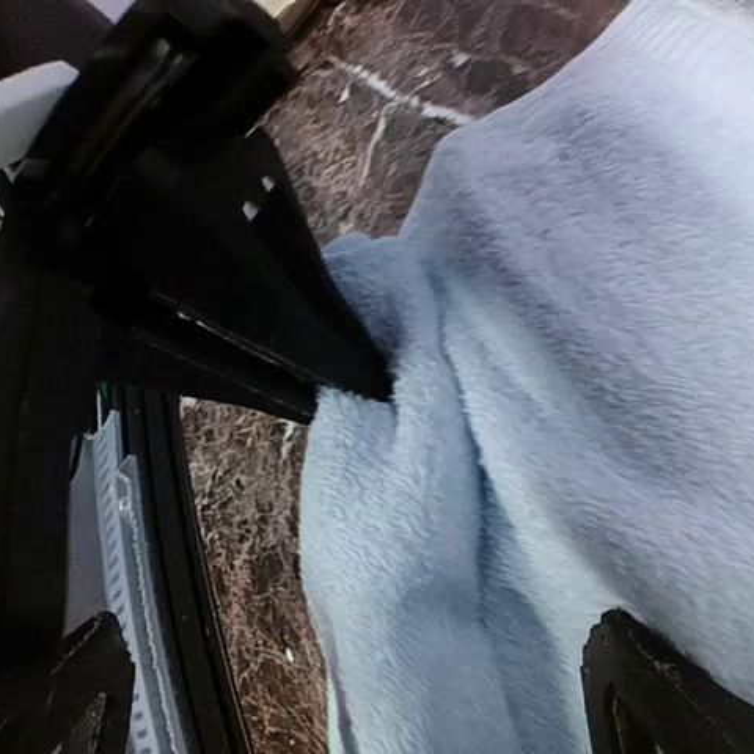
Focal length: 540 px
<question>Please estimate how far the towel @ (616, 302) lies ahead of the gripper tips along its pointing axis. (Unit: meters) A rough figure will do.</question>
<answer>Approx. 0.04 meters.</answer>
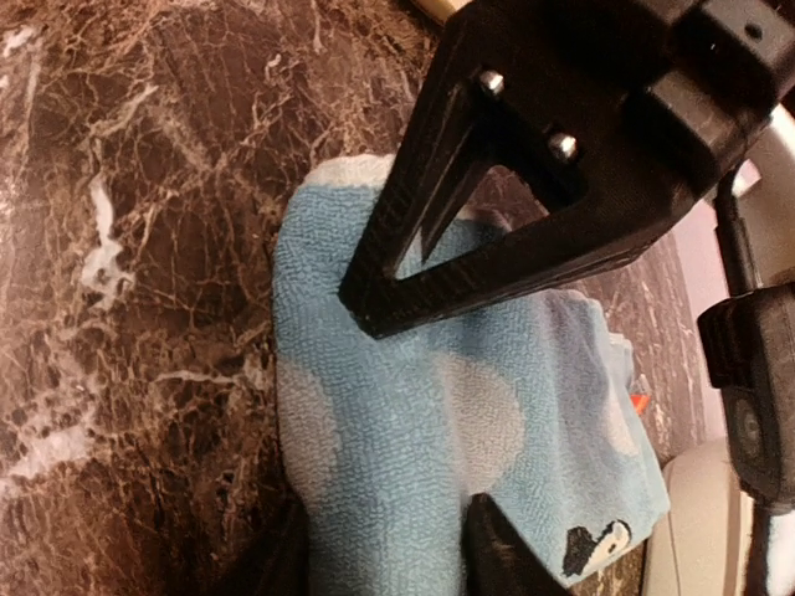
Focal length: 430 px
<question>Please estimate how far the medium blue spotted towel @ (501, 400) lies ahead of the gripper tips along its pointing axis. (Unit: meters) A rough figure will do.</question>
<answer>Approx. 0.04 meters.</answer>
